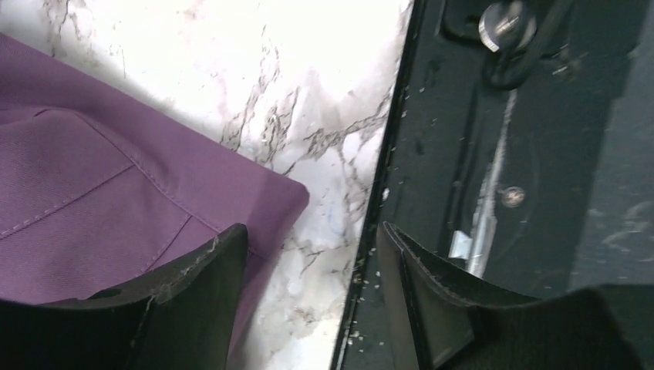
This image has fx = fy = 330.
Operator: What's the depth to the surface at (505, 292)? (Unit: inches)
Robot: About 2.9 inches.
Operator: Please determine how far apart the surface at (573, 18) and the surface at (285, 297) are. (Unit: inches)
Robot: I'd say 9.3 inches.
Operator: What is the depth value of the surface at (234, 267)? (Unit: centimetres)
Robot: The depth is 12.4 centimetres.
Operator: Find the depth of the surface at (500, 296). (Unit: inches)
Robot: Maybe 2.7 inches.
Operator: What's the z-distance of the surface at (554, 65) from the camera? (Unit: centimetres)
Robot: It's 19.3 centimetres away.
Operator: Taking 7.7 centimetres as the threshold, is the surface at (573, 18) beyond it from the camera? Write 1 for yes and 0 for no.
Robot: 1
